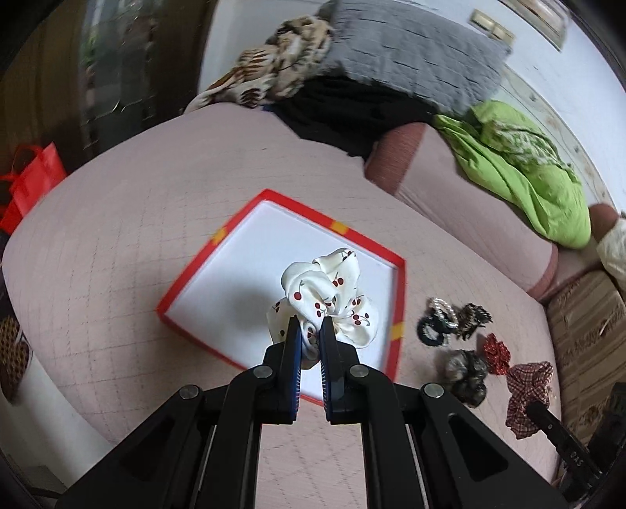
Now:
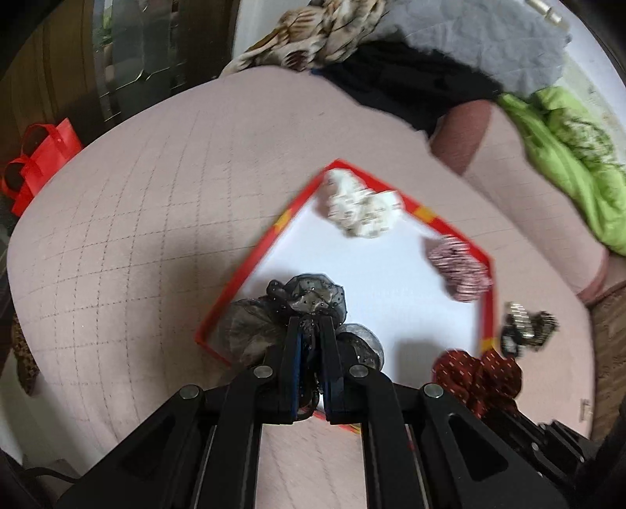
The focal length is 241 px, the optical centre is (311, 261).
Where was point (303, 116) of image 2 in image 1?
[249, 151]
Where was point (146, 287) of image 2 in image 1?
[124, 283]
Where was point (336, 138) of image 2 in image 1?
[273, 169]
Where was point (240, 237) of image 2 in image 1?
[190, 249]
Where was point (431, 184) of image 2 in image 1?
[357, 203]
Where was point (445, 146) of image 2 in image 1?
[378, 169]
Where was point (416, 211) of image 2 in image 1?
[332, 226]
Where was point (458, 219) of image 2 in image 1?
[380, 231]
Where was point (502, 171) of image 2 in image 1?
[433, 186]
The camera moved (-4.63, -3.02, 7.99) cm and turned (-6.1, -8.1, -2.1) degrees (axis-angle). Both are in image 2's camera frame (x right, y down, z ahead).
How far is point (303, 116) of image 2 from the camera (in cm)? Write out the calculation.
Same point in image 1: (249, 151)
Lens distortion: too large to triangulate
Depth ~ 38.9 cm
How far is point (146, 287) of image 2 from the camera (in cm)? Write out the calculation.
Same point in image 1: (124, 283)
Lens distortion: too large to triangulate
Depth ~ 17.5 cm
